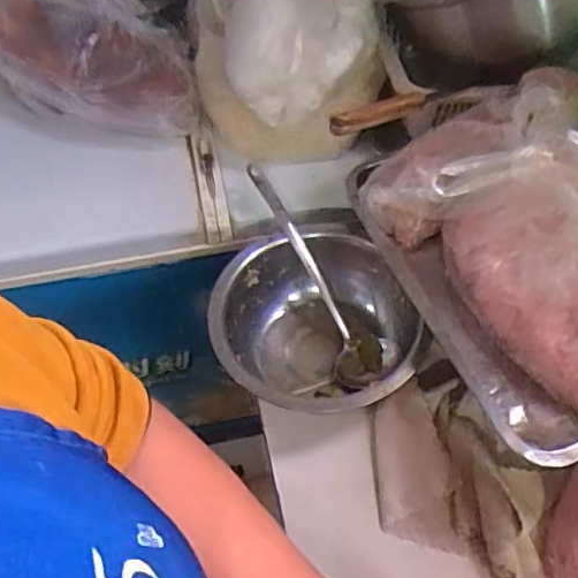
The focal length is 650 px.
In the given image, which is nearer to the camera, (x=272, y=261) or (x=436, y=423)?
(x=436, y=423)

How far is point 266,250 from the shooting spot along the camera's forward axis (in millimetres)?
739

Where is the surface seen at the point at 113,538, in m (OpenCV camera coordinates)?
(-0.072, 0.102, 0.273)

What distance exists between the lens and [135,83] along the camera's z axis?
0.764m

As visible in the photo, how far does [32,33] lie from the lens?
31.56 inches

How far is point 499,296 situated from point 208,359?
49.7 centimetres

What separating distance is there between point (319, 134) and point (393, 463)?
38.7 cm

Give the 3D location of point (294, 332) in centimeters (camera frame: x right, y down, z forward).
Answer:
(0.6, 4.9, 74.7)

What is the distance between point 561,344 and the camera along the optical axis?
552mm

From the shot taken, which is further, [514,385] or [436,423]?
[436,423]

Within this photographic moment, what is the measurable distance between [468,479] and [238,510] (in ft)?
0.946

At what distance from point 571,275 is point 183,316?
0.531 metres

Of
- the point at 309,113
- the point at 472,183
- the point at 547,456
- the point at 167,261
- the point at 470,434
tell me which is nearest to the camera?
the point at 547,456

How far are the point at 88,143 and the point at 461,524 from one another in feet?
2.085

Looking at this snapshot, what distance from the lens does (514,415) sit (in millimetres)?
573

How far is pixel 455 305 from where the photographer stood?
659mm

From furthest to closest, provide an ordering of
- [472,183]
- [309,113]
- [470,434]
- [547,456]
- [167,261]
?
[167,261]
[309,113]
[470,434]
[472,183]
[547,456]

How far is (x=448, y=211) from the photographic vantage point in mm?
618

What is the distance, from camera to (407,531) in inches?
23.95

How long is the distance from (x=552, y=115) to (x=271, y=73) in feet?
1.024

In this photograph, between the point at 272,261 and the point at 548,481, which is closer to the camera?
the point at 548,481

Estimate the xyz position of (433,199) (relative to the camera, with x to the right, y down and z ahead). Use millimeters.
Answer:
(141, -87, 632)

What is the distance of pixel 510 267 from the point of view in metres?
0.585
